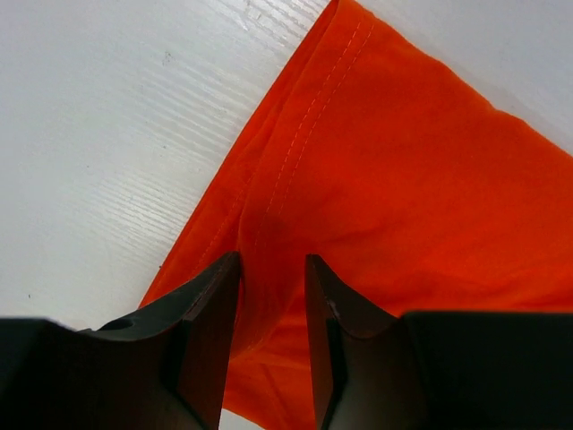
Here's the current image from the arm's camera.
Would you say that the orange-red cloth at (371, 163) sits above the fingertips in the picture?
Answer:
yes
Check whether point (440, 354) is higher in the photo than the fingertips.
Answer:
no
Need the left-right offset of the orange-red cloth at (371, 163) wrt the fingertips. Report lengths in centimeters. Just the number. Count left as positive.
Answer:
-4.8
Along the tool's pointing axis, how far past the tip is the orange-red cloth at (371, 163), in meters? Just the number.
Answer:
0.047
